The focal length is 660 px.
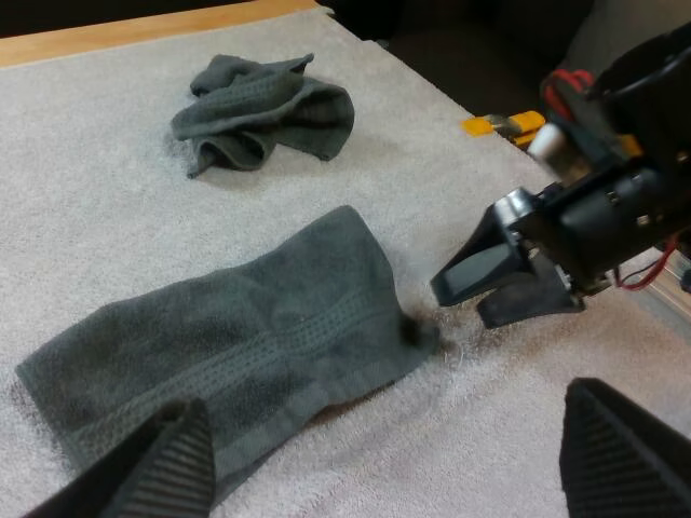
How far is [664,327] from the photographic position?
0.582 metres

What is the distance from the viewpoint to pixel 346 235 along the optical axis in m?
0.538

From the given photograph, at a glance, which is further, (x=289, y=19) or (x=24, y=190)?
(x=289, y=19)

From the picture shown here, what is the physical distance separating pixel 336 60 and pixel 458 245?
1.021ft

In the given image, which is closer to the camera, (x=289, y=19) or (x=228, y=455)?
(x=228, y=455)

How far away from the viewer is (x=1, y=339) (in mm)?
424

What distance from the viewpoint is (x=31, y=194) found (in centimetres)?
51.4

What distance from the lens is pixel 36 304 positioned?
44.8 cm

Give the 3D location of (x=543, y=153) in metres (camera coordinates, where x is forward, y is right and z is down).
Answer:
(0.434, 0.121, -0.077)

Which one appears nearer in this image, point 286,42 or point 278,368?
point 278,368

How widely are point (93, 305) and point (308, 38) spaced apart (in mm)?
472

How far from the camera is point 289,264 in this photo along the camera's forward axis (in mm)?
515

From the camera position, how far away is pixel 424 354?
0.491 meters

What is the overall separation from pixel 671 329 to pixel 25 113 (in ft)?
1.948

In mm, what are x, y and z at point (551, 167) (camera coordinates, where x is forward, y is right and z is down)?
(438, 127, -68)

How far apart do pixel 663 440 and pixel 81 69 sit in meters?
0.671

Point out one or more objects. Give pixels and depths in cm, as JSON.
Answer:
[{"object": "flat towel", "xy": [239, 336], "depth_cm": 46.5}]

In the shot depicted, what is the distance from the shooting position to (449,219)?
0.613 meters
